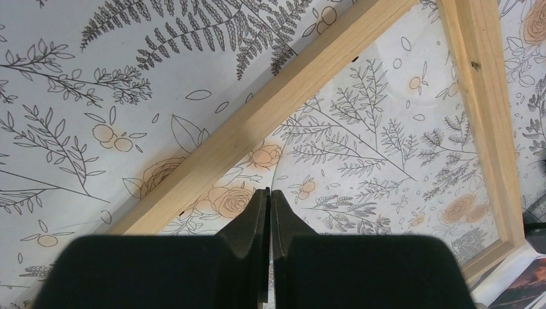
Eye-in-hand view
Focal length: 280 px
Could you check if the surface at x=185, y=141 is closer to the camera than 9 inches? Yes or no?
yes
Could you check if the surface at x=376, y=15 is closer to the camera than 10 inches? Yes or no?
yes
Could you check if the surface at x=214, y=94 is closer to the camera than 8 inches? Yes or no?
yes
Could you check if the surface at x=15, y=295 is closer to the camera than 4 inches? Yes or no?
no
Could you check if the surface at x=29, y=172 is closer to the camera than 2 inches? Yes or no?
no
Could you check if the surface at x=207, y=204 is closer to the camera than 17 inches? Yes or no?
yes
